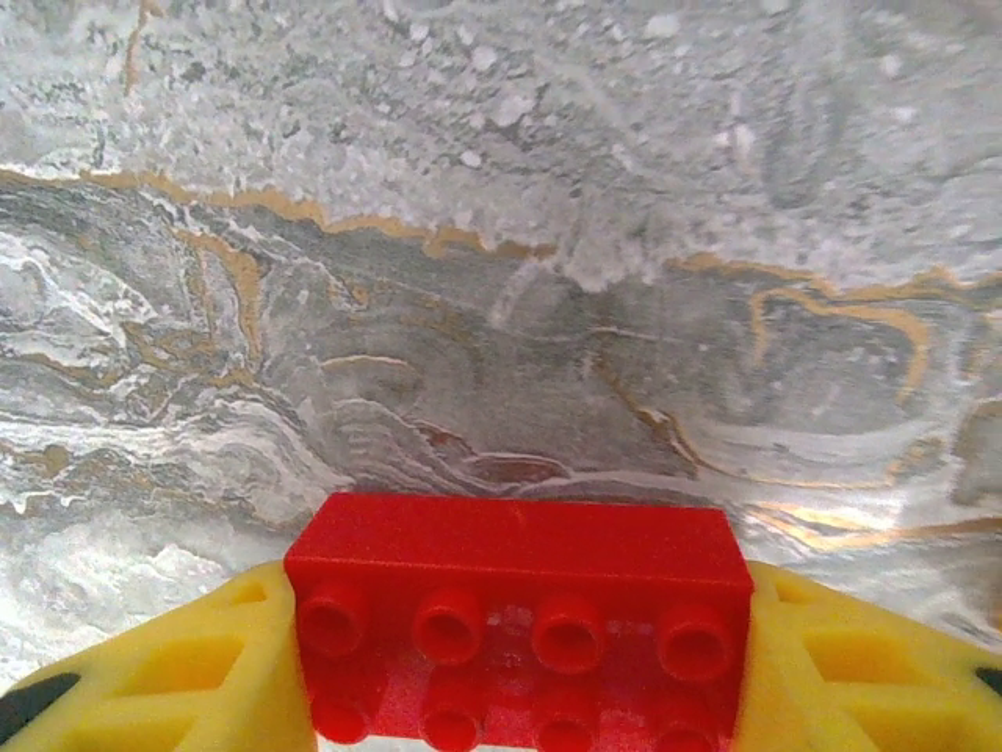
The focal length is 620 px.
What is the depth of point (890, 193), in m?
0.09
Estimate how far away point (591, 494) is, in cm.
10.4
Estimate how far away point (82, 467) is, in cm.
10.6
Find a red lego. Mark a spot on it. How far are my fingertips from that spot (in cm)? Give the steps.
Where the fingertips would meet: at (517, 608), depth ~ 9.3 cm
Red lego: at (464, 622), depth ~ 7.8 cm
Forward = object depth - fingertip depth = 7.8 - 9.3 = -1.5 cm
Right of the fingertips ~ -0.7 cm
Down from the fingertips ~ -0.4 cm
Distance = sqrt(forward**2 + right**2 + down**2) = sqrt((-1.5)**2 + (-0.7)**2 + (-0.4)**2) = 1.7 cm
